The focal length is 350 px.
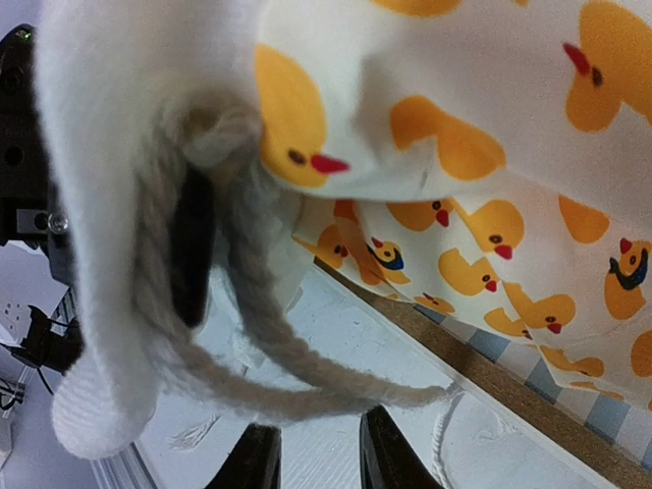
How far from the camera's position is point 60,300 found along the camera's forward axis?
630 millimetres

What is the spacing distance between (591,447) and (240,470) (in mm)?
135

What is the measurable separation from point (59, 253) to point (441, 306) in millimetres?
104

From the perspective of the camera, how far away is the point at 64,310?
62.4 centimetres

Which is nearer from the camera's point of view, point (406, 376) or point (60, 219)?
point (60, 219)

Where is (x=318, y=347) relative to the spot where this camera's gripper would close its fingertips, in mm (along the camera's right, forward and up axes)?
(-1, 228, -45)

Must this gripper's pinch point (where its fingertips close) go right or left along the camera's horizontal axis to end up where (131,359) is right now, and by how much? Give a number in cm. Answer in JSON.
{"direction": "left", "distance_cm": 2.1}

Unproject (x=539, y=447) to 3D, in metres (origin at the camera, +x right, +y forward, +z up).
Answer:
(0.157, 0.187, -0.144)

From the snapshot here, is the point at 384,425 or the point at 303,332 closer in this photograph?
the point at 384,425

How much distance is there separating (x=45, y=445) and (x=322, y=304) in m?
0.606

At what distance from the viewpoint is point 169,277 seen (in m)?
0.036

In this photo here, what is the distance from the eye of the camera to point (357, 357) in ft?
0.982

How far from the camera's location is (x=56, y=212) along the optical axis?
7.6 centimetres

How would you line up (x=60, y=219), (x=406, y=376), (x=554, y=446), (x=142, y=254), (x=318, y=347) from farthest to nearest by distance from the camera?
(x=318, y=347)
(x=406, y=376)
(x=554, y=446)
(x=60, y=219)
(x=142, y=254)

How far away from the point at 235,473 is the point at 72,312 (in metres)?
0.736

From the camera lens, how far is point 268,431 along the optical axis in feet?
0.270

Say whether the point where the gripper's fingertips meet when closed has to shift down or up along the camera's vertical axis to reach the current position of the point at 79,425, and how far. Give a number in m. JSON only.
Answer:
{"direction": "up", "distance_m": 0.026}

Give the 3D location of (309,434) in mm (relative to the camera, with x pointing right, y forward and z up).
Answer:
(-9, 278, -166)

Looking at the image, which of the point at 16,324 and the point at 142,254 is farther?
the point at 16,324

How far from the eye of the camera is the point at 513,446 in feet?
0.648

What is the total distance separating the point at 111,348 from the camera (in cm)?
3.1

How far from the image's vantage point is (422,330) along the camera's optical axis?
0.536ft

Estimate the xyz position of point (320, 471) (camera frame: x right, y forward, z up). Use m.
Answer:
(0.001, 0.255, -0.191)

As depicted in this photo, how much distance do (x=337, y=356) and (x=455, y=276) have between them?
0.816 ft

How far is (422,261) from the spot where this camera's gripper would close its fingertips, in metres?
0.055

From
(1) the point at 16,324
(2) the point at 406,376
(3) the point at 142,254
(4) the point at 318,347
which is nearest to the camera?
(3) the point at 142,254

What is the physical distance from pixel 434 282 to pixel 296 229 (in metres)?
0.037
